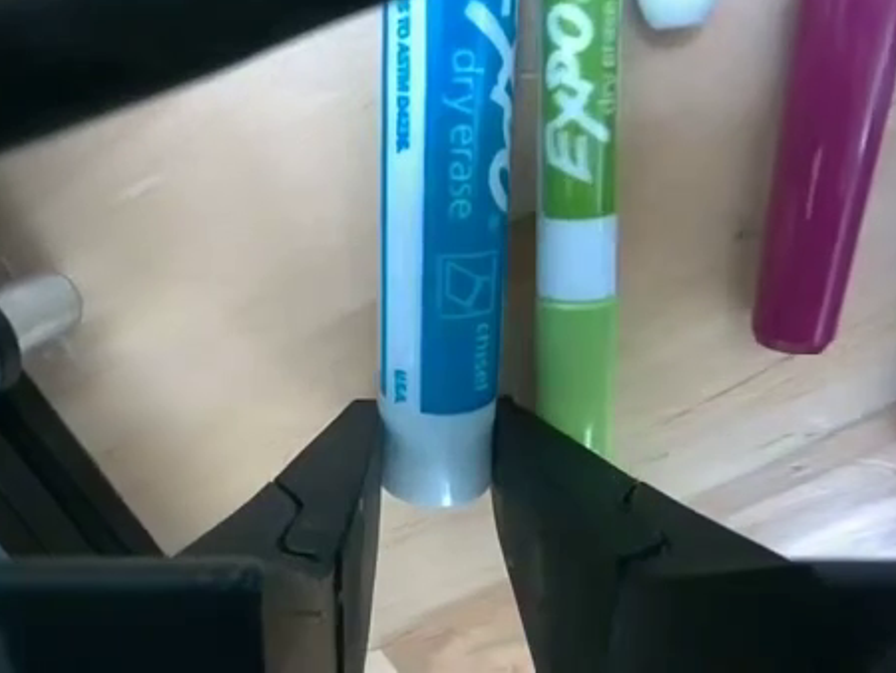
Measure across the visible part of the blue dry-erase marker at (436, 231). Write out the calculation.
True size ≈ 1.7 cm
Edge pixels: (382, 231), (507, 232)
Size in pixels = √((507 - 382)² + (232 - 231)²) = 125 px
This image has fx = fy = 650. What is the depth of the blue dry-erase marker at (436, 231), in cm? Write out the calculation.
Distance = focal length × true size / size in pixels = 650 × 1.7 / 125 = 8.8 cm
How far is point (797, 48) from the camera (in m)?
0.082
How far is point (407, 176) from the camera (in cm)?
8.3
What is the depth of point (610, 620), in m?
0.064
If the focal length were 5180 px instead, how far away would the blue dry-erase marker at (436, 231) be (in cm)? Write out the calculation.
Distance = focal length × true size / size in pixels = 5180 × 1.7 / 125 = 70.4 cm
